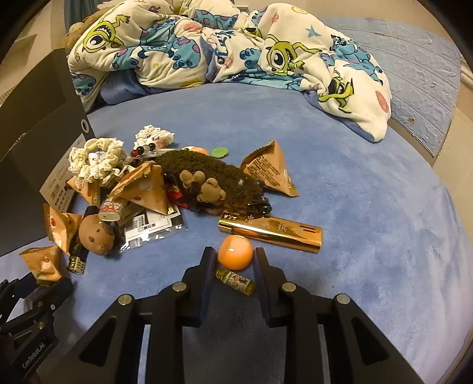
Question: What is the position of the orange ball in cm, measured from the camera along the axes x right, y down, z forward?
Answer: 0.2, 3.1, 11.4

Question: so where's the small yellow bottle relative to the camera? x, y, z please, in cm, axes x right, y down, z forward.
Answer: 0.2, 5.0, 10.9

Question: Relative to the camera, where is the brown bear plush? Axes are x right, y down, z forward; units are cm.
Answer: -1.8, -1.4, 12.4

